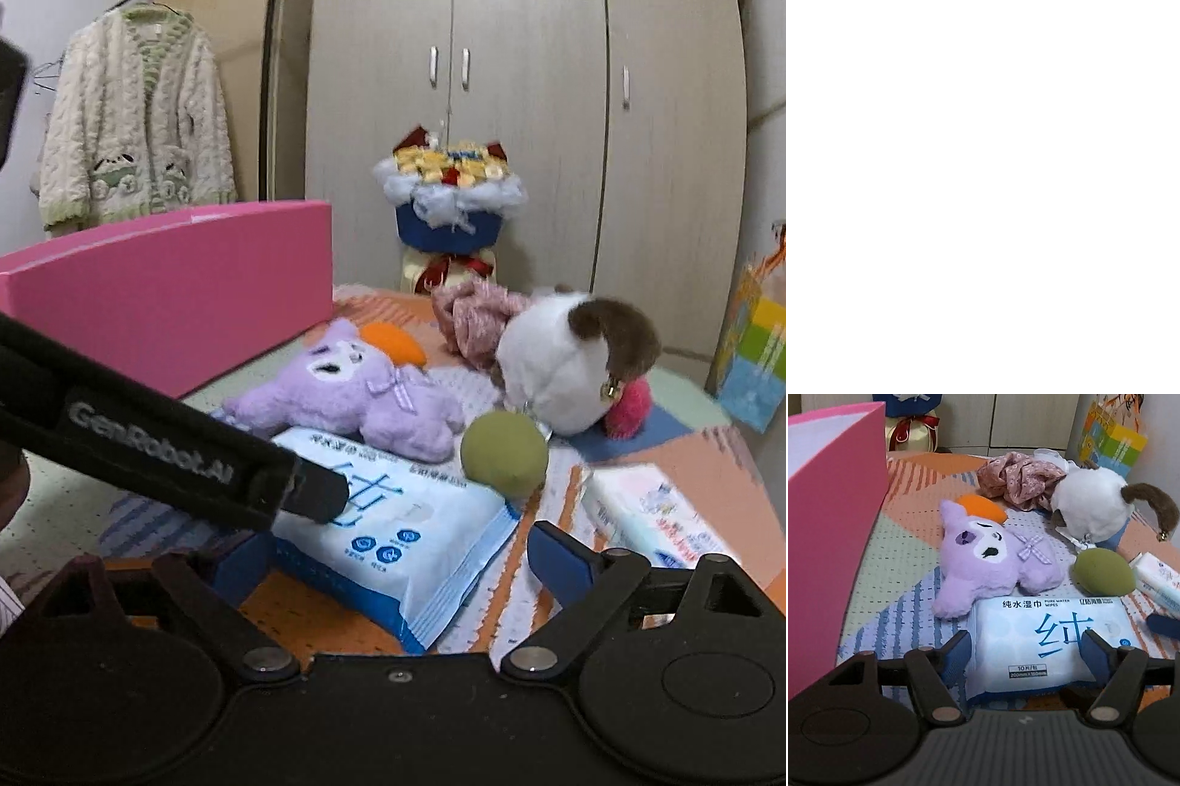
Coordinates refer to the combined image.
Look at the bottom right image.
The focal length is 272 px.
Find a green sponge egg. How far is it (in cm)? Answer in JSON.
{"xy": [1103, 571], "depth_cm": 20.6}
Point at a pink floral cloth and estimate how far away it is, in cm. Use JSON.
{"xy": [1020, 475], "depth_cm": 26.5}
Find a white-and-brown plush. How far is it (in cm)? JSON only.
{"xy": [1092, 508], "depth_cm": 22.7}
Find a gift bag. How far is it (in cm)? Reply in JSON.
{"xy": [1114, 438], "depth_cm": 62.2}
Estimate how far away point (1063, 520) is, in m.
0.26
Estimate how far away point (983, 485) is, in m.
0.30
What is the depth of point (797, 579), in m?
0.10
